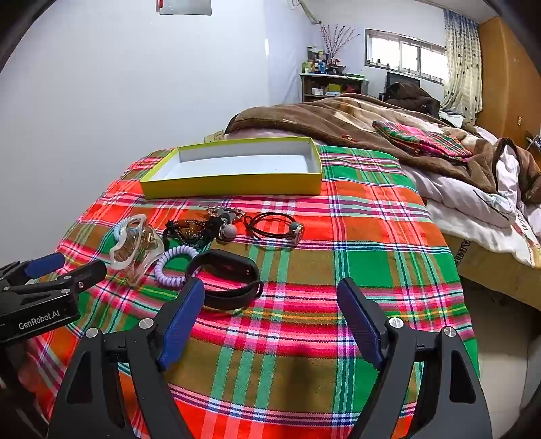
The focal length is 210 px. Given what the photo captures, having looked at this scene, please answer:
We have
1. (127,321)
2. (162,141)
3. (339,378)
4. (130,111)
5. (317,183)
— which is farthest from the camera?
(162,141)

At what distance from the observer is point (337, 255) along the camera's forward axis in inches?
7.61

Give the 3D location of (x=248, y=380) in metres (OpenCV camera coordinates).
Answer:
(-0.014, 0.105, 0.113)

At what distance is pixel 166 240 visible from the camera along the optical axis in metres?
0.22

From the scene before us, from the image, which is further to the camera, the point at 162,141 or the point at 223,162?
the point at 162,141

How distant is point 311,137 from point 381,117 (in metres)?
0.57

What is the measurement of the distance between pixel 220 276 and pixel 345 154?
332mm

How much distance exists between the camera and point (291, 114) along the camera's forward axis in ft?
1.89

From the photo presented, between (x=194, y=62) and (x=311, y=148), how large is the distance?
109.6 cm

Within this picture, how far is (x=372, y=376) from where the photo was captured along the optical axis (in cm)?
10.4

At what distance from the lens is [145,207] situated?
0.28 m

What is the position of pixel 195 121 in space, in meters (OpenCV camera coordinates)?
(-0.442, -0.636, 1.087)

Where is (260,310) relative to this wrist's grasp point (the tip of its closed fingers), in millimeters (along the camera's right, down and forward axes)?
(-7, 31, 28)

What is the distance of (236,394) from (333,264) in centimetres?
13.9

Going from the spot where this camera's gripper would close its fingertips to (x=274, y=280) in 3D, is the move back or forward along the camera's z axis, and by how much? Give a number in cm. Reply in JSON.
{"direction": "forward", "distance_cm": 4.9}

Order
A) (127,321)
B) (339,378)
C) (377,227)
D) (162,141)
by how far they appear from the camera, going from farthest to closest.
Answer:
1. (162,141)
2. (377,227)
3. (127,321)
4. (339,378)

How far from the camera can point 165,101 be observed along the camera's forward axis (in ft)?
2.81

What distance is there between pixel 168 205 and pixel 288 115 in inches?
18.44

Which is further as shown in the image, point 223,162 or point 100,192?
point 100,192

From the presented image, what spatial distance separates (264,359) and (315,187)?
8.26 inches

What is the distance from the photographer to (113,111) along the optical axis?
2.099 feet

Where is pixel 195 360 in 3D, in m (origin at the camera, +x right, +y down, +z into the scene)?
(-0.054, 0.099, 0.123)

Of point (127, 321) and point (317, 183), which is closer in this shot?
point (127, 321)

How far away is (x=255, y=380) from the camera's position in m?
0.11

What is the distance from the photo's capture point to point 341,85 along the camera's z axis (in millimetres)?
1861

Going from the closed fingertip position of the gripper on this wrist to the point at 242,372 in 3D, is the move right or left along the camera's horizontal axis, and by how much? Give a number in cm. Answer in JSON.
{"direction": "left", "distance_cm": 1.9}

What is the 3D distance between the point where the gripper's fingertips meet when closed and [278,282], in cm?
4.9
